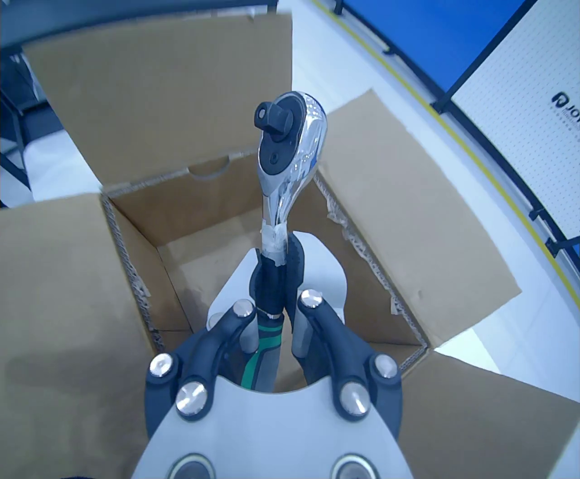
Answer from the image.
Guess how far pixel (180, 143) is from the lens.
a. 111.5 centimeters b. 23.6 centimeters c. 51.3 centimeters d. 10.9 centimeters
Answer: b
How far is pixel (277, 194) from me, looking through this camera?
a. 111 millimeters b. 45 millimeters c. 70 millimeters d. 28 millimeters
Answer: a
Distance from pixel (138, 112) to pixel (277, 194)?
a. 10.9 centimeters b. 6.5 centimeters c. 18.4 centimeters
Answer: c
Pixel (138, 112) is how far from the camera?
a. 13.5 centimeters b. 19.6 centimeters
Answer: b
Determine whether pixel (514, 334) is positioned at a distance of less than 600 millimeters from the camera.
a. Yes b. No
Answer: b
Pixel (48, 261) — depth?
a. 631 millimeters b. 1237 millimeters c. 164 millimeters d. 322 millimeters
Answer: c
